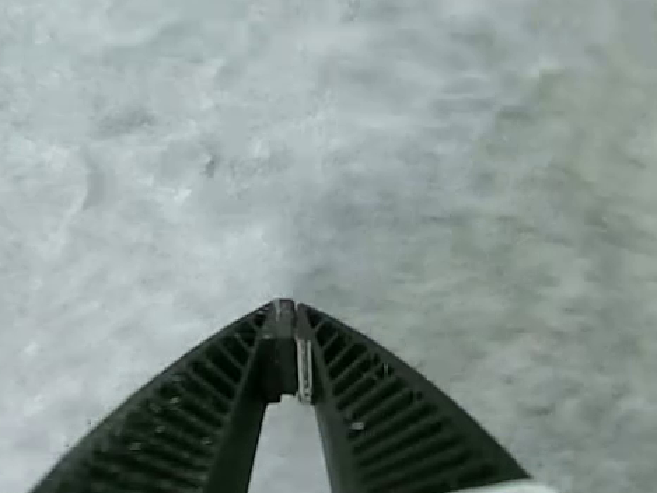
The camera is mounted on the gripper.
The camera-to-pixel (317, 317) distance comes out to 12.2 centimeters.
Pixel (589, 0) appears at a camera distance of 13.1 centimeters.
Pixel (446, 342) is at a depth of 13.9 centimeters.
